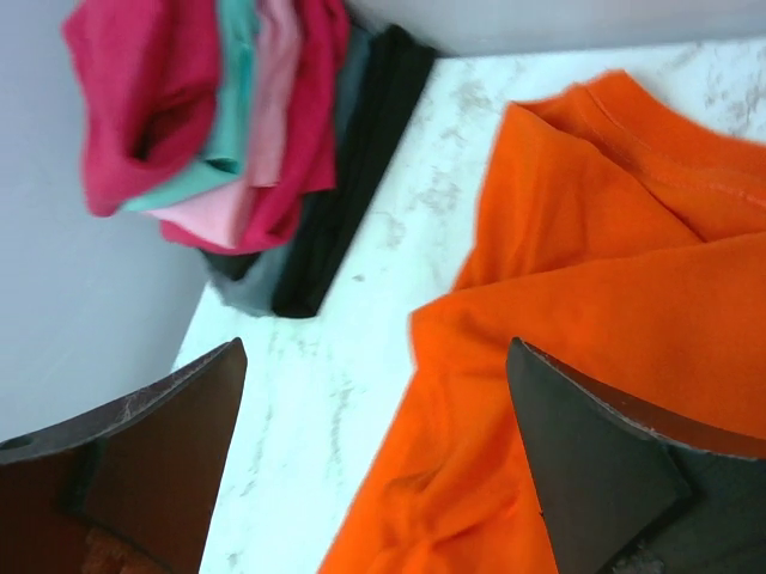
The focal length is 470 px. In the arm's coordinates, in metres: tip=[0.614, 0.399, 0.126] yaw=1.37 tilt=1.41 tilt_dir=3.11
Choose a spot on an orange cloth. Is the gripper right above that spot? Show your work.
Orange cloth: pixel (618, 256)
Where the gripper would land: (539, 405)
Offset right in the image ≈ 0.054 m
Offset up in the image ≈ 0.052 m
Image right, in the arm's axes = (cos(yaw), sin(yaw)) = (cos(1.37), sin(1.37)) = (0.199, 0.980)
Image up, in the arm's axes = (-sin(yaw), cos(yaw)) = (-0.980, 0.199)
Move = offset right · image right + offset up · image up = 0.054 · (0.199, 0.980) + 0.052 · (-0.980, 0.199) = (-0.040, 0.063) m
Goal = tip + move = (0.614, 0.399) + (-0.040, 0.063) = (0.574, 0.462) m
Length of the move = √((-0.040)² + 0.063²) = 0.075 m
Lined up (within 0.02 m)? 0.075 ≥ 0.02, so no
